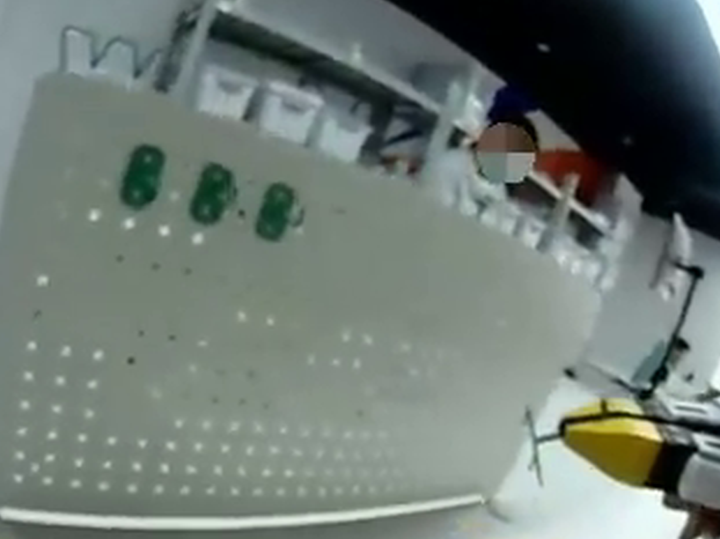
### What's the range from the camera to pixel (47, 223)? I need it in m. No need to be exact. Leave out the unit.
0.28

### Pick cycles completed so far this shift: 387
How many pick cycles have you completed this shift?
387 pick cycles

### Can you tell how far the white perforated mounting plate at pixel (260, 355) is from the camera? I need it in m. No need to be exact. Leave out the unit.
0.40

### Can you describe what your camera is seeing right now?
I see a tilted, blurry view of a large pale board with rows of small dots and three green pieces near its top. Behind it are shelves holding white bins, with something orange-red farther back. At the lower right is a yellow and black object, and a dark area fills the top right.

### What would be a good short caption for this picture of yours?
Pale dotted board in front of storage shelves

